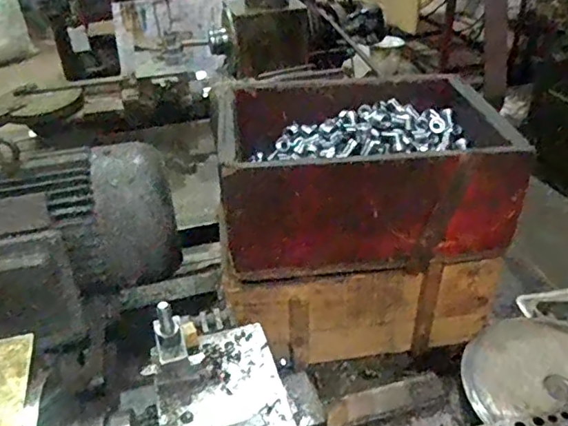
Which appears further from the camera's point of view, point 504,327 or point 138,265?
point 138,265

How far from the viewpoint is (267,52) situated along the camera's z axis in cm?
136.5

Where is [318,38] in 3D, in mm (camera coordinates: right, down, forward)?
(86, -442, 1349)

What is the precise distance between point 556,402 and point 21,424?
1.569 ft

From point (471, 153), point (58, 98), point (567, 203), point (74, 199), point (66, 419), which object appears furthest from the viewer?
point (567, 203)

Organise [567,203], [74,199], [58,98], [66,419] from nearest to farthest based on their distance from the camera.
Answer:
[66,419], [74,199], [58,98], [567,203]

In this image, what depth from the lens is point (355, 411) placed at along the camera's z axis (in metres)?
0.56

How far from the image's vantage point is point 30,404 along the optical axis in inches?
14.71

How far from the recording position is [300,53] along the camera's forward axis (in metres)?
1.37

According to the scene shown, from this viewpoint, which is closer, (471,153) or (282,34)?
(471,153)

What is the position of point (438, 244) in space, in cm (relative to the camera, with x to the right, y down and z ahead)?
(19.0, 3.9, 65.5)

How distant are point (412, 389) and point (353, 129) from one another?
33.3 cm

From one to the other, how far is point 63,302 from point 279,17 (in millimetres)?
955

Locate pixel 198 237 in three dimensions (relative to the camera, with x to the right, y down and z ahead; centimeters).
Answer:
(-17.2, 4.9, 106.9)

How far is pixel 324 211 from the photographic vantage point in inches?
24.02

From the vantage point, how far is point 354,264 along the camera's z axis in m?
0.65

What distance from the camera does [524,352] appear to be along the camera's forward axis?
0.58 meters

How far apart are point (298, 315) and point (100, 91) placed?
93.2 cm

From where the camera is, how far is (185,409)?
47.4 cm

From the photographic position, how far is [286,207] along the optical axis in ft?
1.97

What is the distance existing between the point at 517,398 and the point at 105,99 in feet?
3.77

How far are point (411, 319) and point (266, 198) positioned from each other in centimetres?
27.6

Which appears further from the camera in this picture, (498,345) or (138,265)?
(138,265)
